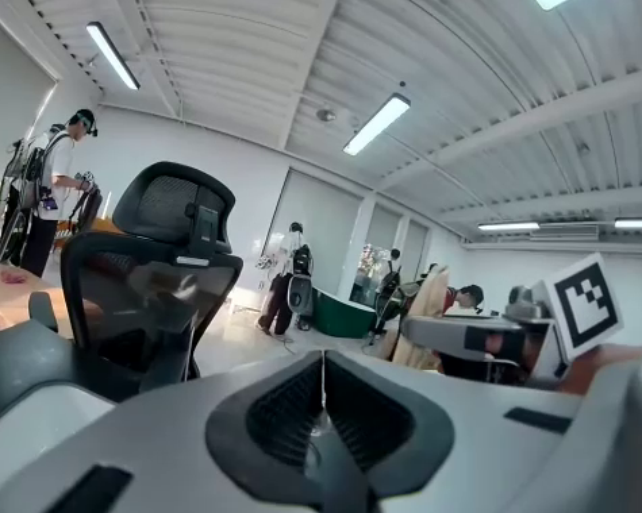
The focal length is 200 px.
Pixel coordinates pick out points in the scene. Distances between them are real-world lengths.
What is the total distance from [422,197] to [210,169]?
13.088 feet

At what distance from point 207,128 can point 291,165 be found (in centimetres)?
162.0

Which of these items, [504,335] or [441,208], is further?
[441,208]

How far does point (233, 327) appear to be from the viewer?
242.1cm

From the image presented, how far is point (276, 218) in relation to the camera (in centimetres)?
349.3

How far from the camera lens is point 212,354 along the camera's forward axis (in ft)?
5.492

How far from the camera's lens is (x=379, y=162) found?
3.117 metres

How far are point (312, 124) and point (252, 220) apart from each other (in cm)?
178.6

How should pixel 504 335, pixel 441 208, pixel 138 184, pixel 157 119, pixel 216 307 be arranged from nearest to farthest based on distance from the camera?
pixel 504 335, pixel 138 184, pixel 216 307, pixel 157 119, pixel 441 208

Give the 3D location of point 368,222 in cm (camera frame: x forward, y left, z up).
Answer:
(397.0, -94.5, 69.0)

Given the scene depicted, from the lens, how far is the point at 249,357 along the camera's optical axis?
6.120 feet

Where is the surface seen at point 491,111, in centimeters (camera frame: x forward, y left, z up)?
(137.1, -166.6, 142.4)

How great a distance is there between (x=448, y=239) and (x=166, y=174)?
17.094ft

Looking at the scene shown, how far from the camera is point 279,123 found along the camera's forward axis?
2709 mm

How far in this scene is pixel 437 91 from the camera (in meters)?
1.440

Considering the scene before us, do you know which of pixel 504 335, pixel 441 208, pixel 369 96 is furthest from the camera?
pixel 441 208

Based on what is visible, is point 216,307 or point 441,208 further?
point 441,208

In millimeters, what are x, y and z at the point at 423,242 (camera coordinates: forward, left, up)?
(4317, -2329, 318)

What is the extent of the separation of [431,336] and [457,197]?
13.502 ft

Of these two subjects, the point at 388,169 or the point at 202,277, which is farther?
the point at 388,169

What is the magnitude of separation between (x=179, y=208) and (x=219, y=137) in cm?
350.9

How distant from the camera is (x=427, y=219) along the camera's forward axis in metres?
4.247

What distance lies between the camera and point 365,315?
10.753 feet
